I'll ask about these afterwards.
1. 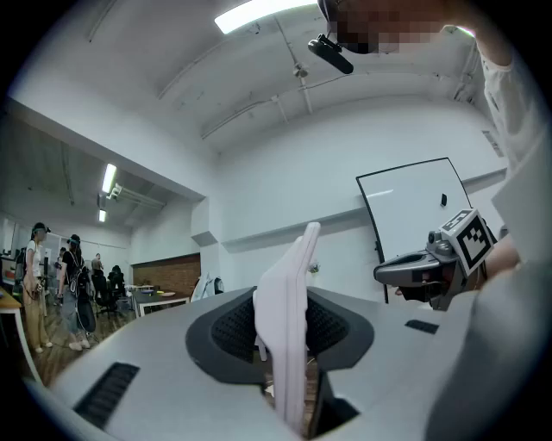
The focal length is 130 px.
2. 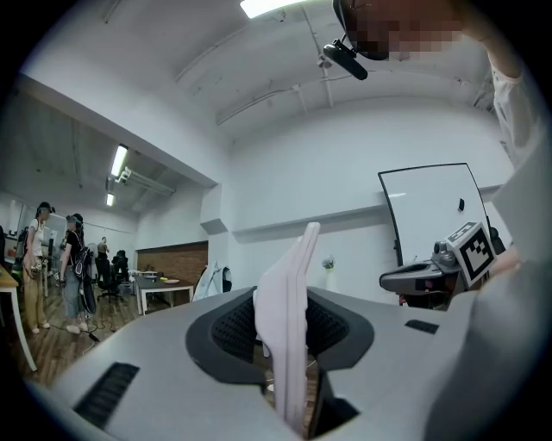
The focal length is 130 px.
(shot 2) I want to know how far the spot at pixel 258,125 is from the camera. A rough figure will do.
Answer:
6 ft
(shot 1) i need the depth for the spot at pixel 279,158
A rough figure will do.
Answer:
5 ft
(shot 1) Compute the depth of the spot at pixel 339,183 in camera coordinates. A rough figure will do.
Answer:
4 ft
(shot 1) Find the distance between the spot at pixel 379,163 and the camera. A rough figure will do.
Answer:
3 ft
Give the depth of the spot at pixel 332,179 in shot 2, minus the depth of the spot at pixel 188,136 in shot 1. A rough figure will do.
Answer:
-1 ft
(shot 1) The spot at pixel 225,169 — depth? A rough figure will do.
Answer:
6 ft
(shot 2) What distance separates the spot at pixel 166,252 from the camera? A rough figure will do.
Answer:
9 ft
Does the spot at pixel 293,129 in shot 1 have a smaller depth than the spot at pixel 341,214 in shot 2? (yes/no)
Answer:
no
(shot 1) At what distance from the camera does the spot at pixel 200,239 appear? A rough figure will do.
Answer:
5 ft
